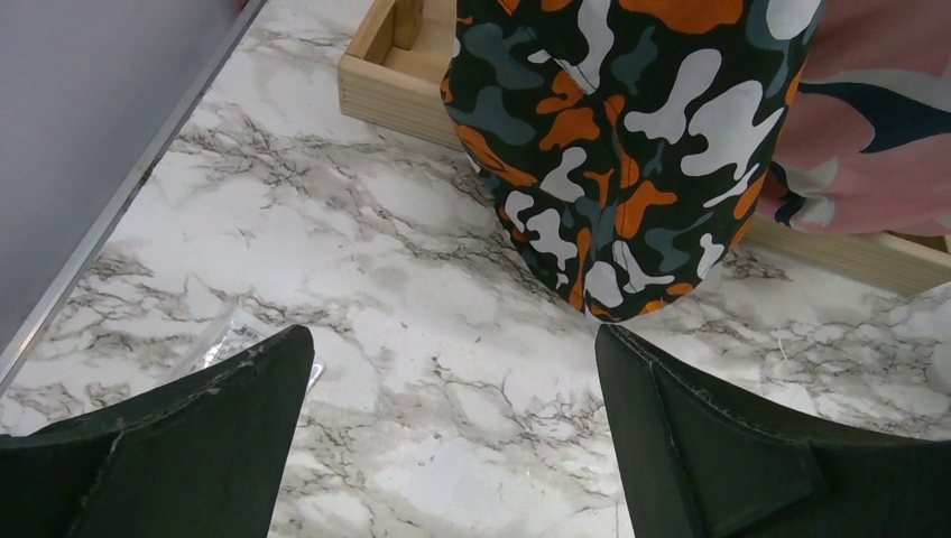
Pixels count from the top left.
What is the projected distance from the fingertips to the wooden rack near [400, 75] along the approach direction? 29.2 centimeters forward.
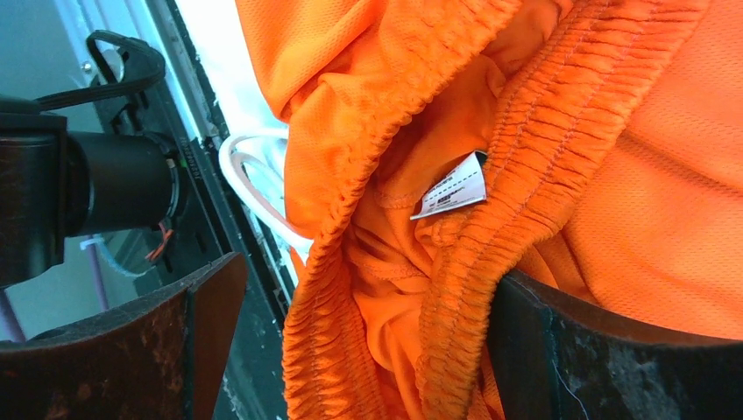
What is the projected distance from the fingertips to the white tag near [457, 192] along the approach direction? 0.7 centimeters forward.
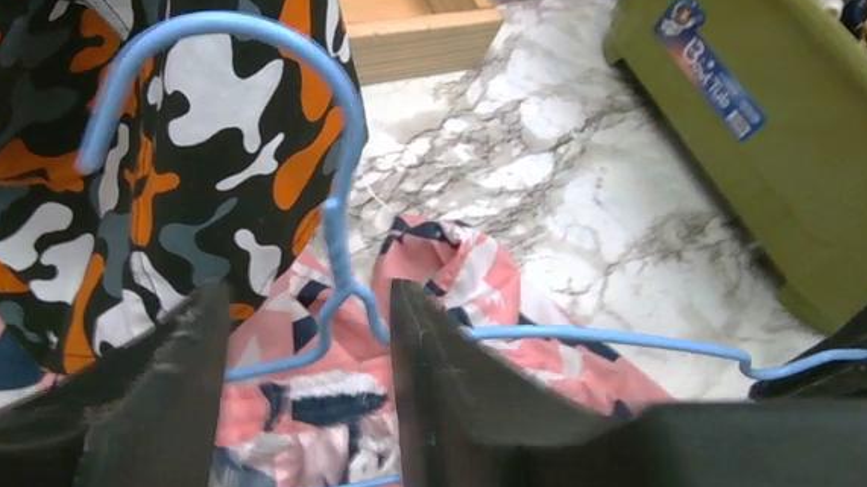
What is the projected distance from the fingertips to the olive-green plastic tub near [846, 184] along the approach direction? 20.1 centimeters forward.
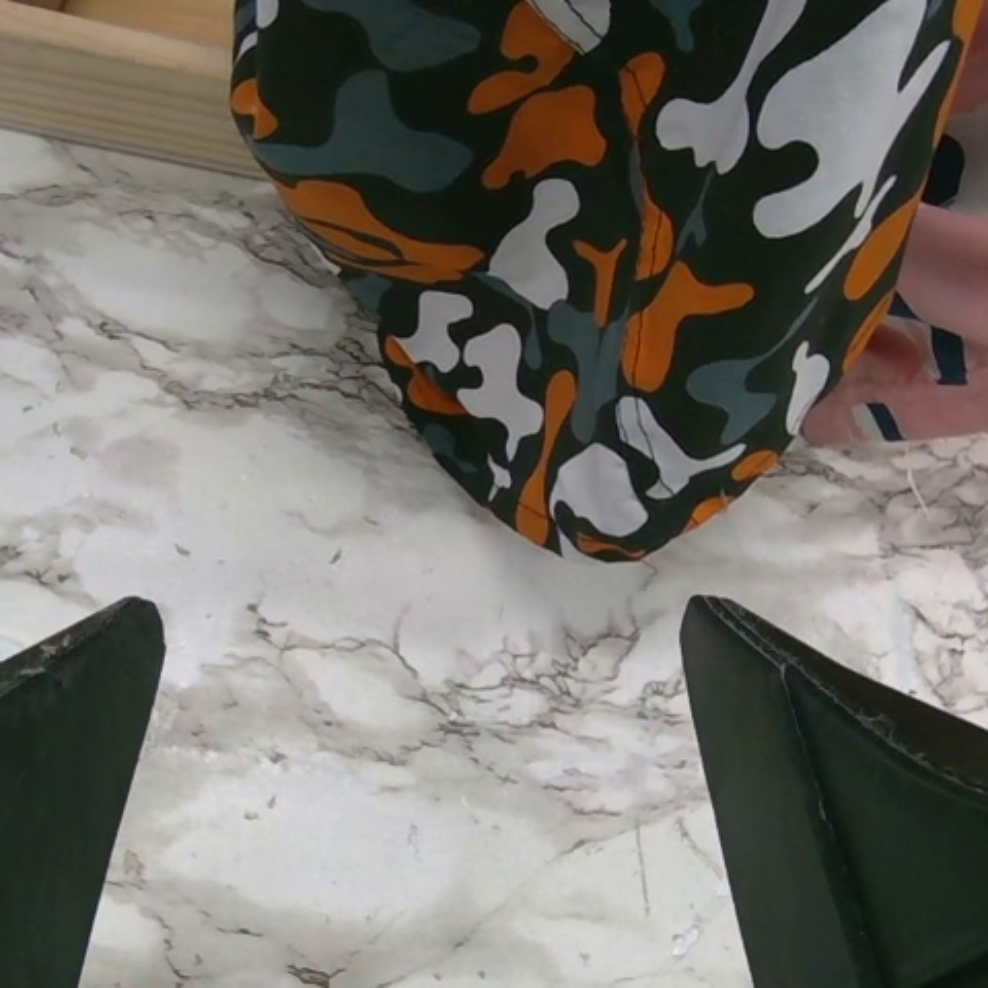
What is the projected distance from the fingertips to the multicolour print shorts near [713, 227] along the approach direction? 7.6 centimeters forward.
